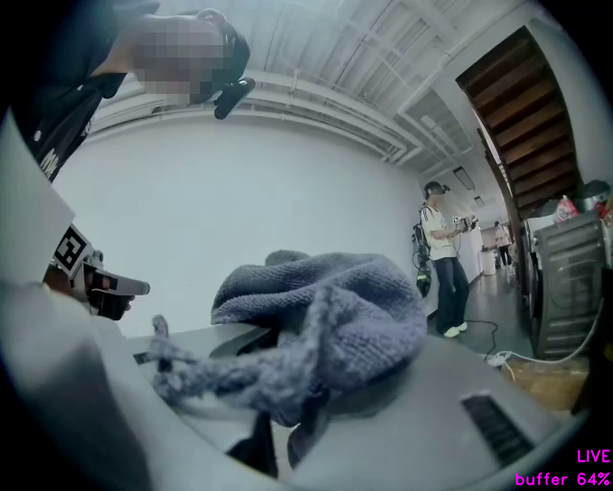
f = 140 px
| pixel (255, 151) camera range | 1087 mm. |
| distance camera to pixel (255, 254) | 915 mm. |
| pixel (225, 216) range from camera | 895 mm. |
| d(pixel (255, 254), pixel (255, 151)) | 901 mm. |
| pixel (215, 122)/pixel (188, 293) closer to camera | Pixel (188, 293). |
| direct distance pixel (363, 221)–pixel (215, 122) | 1756 mm. |
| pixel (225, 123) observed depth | 1041 mm. |
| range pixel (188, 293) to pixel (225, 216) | 556 mm. |
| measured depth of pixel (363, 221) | 1331 mm. |
